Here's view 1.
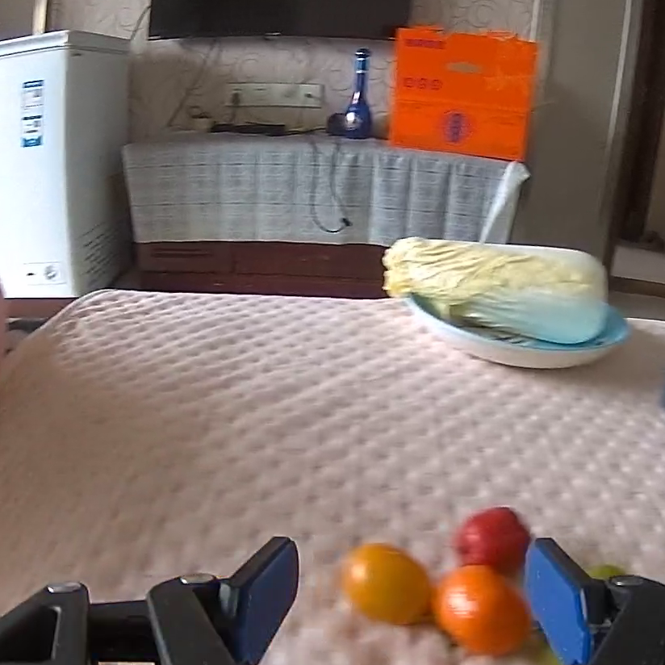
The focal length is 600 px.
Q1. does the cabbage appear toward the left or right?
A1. Right.

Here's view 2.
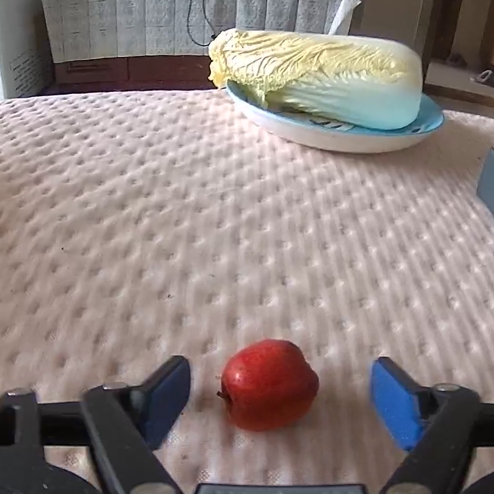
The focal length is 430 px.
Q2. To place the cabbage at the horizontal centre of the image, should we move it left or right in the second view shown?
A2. Left.

